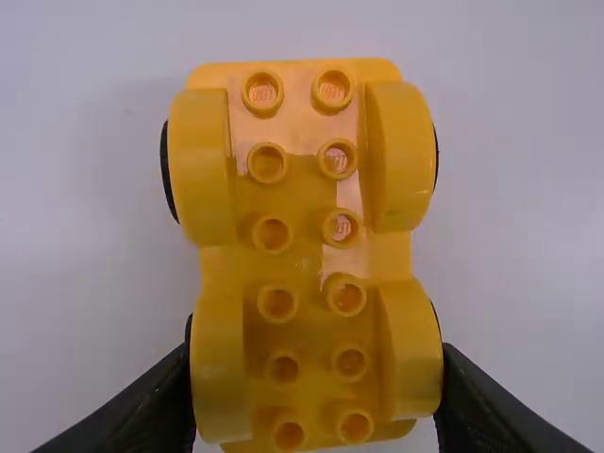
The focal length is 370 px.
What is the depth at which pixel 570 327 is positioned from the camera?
0.434 ft

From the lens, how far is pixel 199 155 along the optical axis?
0.228 feet

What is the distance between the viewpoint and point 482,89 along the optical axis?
12.1 cm

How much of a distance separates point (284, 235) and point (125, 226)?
0.066m

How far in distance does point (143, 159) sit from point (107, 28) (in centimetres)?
4.1

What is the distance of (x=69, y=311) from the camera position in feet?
0.397

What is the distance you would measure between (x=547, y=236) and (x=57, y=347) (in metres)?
0.172

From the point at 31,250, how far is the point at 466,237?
14.4cm

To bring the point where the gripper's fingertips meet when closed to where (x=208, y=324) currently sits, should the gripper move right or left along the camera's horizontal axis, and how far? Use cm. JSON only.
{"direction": "left", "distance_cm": 2.2}

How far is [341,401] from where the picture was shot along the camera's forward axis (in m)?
0.086

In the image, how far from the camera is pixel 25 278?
0.119 meters

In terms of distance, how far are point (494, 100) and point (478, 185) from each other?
0.028m

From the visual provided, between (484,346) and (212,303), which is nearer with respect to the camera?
(212,303)

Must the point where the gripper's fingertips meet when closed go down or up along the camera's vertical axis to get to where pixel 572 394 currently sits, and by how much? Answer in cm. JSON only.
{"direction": "down", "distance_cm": 2.6}

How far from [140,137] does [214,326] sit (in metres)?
0.072

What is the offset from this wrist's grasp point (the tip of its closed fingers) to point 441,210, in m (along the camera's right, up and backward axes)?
(0.044, 0.041, -0.030)

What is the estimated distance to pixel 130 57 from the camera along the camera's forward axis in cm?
11.3

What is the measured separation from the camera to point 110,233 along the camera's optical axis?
119mm

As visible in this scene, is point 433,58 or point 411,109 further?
point 433,58

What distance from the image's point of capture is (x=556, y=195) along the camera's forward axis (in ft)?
0.416

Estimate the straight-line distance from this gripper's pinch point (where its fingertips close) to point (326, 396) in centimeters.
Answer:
1.0

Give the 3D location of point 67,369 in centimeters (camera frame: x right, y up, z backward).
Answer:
(-8.2, -4.7, -12.3)

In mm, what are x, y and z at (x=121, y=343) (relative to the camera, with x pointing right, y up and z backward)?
(-64, -38, -123)

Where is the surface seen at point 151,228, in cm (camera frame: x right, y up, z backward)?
(-5.2, 0.0, -12.0)

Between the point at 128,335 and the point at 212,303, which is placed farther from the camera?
the point at 128,335
